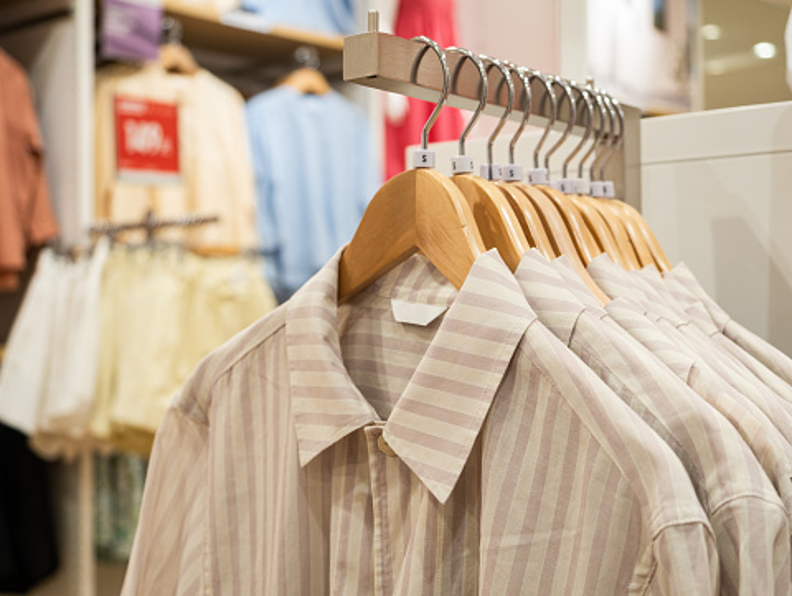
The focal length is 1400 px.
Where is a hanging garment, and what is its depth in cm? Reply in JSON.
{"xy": [307, 179], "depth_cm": 362.1}
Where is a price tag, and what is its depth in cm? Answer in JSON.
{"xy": [146, 141], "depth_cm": 329.6}
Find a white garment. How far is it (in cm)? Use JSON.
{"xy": [73, 357], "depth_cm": 291.7}
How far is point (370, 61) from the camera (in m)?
1.50
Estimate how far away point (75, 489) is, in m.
3.20
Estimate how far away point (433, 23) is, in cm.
368.4
